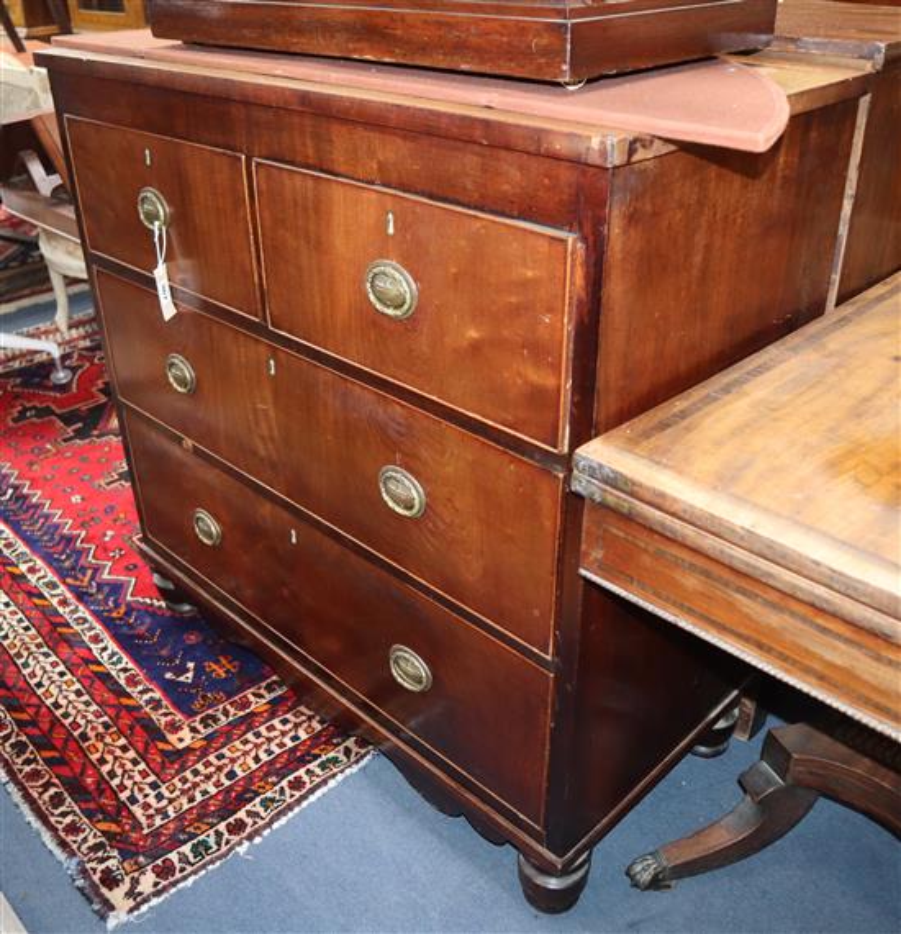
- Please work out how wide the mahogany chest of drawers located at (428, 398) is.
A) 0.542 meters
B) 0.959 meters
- B)
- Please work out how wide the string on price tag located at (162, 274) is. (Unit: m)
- 0.016 meters
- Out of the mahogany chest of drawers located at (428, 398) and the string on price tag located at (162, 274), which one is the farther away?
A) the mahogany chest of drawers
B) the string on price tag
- B)
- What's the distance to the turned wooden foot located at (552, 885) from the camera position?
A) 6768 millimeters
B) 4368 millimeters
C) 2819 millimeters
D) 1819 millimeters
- D)
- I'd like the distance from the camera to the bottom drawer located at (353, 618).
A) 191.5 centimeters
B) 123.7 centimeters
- A)
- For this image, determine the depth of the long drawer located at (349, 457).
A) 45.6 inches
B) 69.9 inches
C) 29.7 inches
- B)
